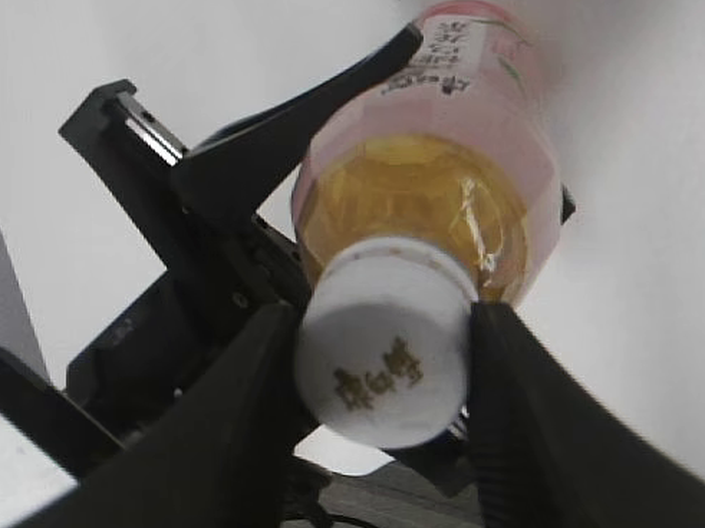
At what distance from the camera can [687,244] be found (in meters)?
0.287

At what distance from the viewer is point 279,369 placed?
100 mm

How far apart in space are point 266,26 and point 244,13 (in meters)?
0.017

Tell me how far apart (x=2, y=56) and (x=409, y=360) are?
0.582 meters

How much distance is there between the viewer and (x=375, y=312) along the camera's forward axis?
4.48 inches

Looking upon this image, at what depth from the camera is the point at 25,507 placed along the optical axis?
0.150m

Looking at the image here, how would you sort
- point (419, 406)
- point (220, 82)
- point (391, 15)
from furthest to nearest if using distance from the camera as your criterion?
point (220, 82) > point (391, 15) > point (419, 406)

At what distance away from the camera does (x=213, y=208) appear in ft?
0.636

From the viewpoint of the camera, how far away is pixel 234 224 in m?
0.195

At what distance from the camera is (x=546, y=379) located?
0.299 ft

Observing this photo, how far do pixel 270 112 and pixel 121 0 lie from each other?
0.326 metres

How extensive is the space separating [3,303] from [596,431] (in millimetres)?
734

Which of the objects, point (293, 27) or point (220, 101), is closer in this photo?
point (293, 27)

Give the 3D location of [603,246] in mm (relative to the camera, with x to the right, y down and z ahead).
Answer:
(113, -8, 311)

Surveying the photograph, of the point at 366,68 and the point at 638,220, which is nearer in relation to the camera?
the point at 366,68

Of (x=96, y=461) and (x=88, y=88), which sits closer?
(x=96, y=461)

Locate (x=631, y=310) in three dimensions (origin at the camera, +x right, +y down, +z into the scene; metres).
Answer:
(0.125, 0.021, 0.314)

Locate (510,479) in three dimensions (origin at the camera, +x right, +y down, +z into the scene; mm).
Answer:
(20, 27, 91)

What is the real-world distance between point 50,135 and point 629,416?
0.479 metres

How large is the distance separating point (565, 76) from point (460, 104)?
16.3 centimetres

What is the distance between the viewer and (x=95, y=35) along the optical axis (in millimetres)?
493

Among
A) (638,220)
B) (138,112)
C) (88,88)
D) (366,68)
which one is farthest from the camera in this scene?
(88,88)

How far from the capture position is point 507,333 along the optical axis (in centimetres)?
10.3
